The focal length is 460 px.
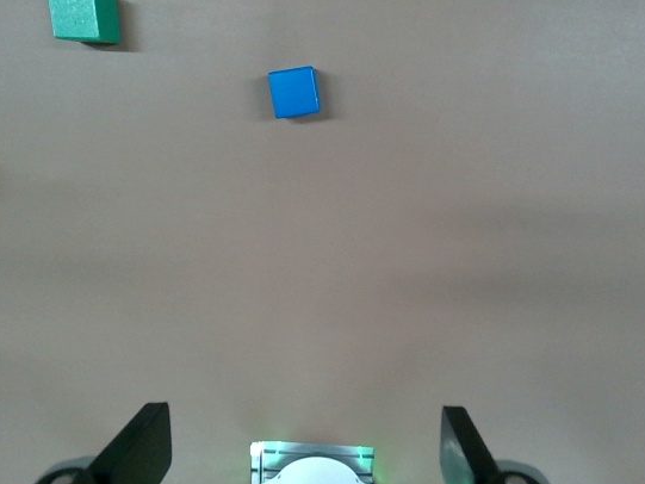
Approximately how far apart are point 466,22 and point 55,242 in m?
0.592

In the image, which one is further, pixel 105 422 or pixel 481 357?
pixel 105 422

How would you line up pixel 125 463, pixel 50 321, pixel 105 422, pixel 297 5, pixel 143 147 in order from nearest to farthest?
pixel 125 463 → pixel 297 5 → pixel 143 147 → pixel 50 321 → pixel 105 422

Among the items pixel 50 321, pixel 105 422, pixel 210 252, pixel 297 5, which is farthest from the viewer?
pixel 105 422

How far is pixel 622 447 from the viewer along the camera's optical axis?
2.340 ft

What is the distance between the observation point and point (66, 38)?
504mm

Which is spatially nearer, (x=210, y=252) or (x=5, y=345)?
(x=210, y=252)

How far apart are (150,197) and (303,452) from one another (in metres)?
0.460

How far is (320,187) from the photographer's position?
1.951 ft

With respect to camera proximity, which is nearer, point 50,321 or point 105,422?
point 50,321

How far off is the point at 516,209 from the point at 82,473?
0.584 meters

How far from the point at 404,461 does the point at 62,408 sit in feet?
1.782

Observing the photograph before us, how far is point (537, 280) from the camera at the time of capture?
2.053ft

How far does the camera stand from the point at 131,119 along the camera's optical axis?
22.64 inches

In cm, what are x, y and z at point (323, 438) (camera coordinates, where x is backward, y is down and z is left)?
(-72.4, 31.0, -0.2)

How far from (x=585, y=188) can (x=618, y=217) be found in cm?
6.3

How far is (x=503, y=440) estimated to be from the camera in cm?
71.5

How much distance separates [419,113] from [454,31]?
3.92 inches

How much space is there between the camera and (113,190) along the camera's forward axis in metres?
0.604

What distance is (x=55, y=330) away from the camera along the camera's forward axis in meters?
0.674

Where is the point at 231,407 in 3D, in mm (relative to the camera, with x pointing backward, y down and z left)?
(-709, 254, 138)

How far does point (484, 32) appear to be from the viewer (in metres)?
0.528

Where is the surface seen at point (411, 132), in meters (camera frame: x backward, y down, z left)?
(-0.568, -0.135, -0.111)
